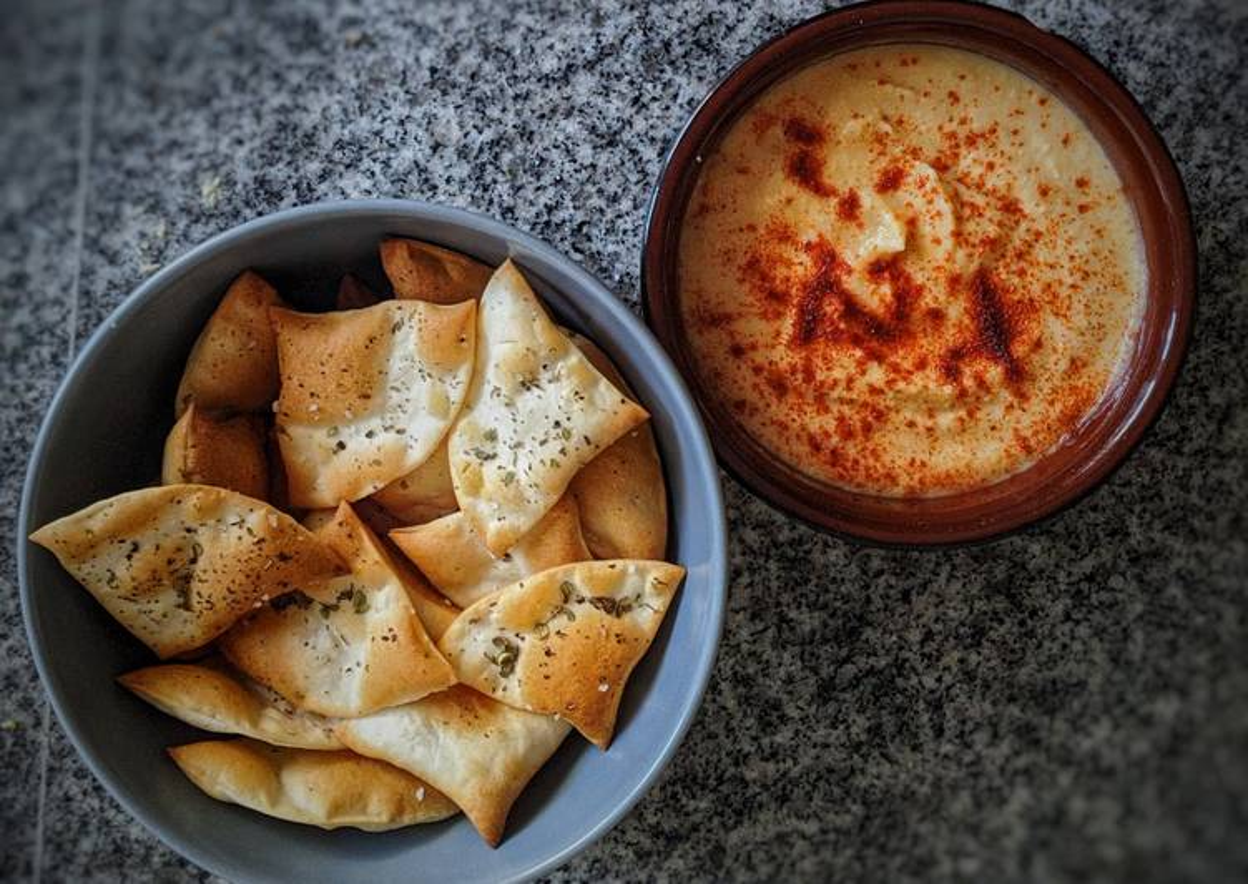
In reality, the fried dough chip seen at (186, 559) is 3.8 cm wide.
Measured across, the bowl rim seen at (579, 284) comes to 15.9 cm.
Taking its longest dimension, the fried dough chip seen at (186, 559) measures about 7.1 cm.
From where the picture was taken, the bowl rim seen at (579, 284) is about 44.3 cm away.
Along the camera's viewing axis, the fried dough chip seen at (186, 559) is 44.3 cm out.
